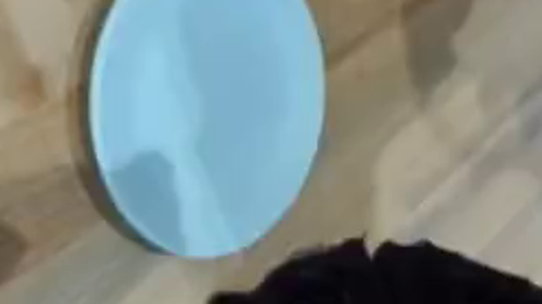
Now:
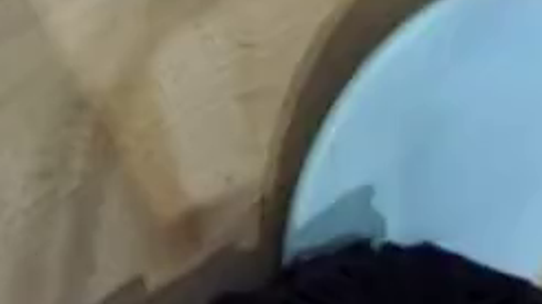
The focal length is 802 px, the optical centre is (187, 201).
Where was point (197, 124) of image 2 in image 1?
[32, 9]
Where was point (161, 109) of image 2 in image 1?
out of view
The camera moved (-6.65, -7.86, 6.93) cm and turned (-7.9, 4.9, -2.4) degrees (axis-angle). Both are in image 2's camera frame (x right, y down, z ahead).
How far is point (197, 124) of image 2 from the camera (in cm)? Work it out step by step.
Match in image 1: (32, 9)
Lens distortion: small
Without the rotation = (32, 9) rotated by (7.9, -4.9, 2.4) degrees = (-38, -127)
Disparity in y = -127 − 124 = -251 px
Pixels from centre = -127 − 201 = -328 px
Depth = (focal length × move down − pixels from centre × move ahead) ÷ disparity = (802 × (-7.86) − (-328) × 6.93) ÷ (-251) = (-6303.72 − (-2273.04)) ÷ (-251) = -4030.68 ÷ (-251) = 16.1 cm
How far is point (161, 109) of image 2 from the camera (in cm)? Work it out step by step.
Match in image 1: out of view, so can't triangulate
Estimated depth ≈ 15.3 cm
